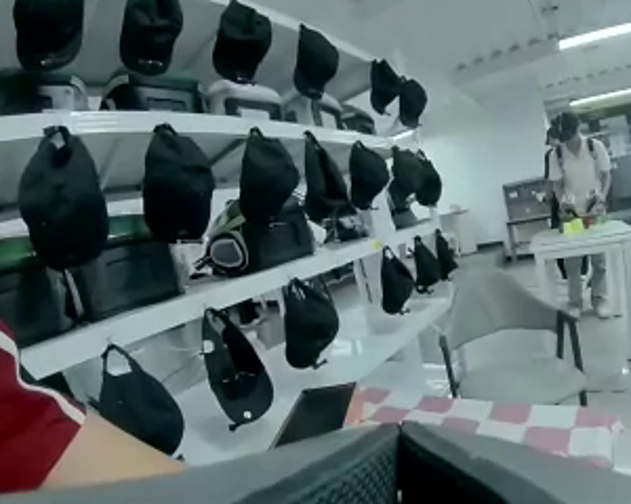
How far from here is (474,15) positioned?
2343mm

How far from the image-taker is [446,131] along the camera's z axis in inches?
171.26

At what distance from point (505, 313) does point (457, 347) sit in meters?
0.28

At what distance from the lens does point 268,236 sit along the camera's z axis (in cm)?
102.3

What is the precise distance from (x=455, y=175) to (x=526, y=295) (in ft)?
12.48

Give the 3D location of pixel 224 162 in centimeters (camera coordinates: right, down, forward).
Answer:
(-31.8, -30.3, 109.5)

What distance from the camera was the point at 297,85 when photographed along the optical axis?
1028 millimetres

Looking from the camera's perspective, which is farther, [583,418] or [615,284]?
[615,284]

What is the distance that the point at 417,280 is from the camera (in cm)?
130.8

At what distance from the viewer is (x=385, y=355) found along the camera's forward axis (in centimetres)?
107.9

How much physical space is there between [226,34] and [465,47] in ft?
10.91

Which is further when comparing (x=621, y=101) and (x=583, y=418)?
(x=621, y=101)

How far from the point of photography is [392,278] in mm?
1129

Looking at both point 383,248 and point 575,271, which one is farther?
point 575,271

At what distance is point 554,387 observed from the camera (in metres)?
0.78

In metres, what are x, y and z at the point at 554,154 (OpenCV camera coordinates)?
(1.765, -0.790, 1.911)

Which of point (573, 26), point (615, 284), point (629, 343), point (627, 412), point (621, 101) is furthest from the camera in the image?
point (621, 101)

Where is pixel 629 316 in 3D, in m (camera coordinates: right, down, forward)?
(1.674, 0.343, 1.152)

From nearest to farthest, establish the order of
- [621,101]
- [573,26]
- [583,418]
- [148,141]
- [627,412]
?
1. [583,418]
2. [148,141]
3. [627,412]
4. [573,26]
5. [621,101]

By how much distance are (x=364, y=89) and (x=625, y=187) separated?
4571 millimetres

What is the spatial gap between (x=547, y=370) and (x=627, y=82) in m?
5.01

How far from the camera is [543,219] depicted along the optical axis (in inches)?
147.09

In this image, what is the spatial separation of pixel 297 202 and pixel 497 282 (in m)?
0.86
